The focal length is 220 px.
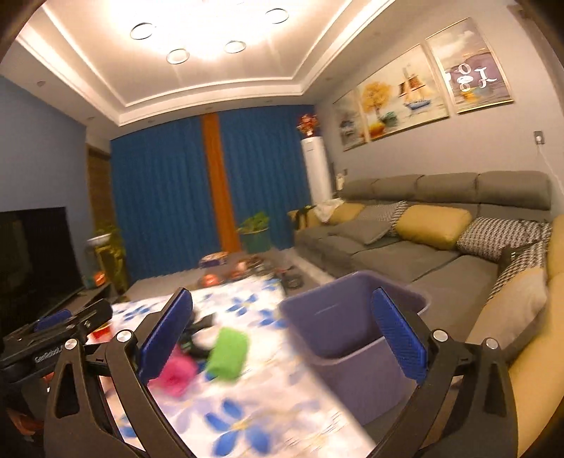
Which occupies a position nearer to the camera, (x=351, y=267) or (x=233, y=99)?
(x=351, y=267)

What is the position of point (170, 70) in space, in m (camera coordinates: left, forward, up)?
(1.345, 1.891, 1.962)

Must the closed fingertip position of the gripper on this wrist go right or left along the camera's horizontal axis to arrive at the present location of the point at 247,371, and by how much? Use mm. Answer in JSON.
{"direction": "left", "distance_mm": 57}

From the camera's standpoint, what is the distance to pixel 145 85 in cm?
196.3

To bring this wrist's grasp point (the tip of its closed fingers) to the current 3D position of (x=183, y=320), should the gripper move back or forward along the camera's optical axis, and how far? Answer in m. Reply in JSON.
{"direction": "back", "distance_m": 0.037}

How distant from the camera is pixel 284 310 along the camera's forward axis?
0.442 metres

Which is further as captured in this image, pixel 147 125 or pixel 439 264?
pixel 147 125

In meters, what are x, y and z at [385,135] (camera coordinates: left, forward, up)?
(-1.203, 2.114, 1.091)

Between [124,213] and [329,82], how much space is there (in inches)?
148.78

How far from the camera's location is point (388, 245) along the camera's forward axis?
1584mm

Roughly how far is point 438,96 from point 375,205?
131.2 cm

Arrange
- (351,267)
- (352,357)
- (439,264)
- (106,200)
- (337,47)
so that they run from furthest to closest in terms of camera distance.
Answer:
(106,200) > (337,47) > (351,267) > (439,264) > (352,357)

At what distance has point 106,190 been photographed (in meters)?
2.631

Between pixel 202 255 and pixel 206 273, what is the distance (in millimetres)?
1693

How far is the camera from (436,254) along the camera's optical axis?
117.5cm

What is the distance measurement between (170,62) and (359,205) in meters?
2.508

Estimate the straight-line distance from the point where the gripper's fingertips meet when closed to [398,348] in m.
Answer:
0.076

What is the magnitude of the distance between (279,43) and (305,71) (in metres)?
0.820

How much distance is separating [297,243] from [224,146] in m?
1.901

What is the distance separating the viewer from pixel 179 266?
10.396 ft

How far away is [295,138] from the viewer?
346.9cm

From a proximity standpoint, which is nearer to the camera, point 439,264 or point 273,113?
point 439,264

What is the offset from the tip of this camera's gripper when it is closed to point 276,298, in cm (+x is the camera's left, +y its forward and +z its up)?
(1.1, 44.7, -15.0)

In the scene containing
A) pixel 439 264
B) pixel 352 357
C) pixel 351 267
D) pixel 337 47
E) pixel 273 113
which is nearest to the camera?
pixel 352 357

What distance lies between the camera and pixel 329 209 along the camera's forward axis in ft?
8.879

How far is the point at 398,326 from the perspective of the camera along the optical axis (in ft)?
0.249

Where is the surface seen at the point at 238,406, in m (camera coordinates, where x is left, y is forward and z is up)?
(0.061, 0.236, -0.254)
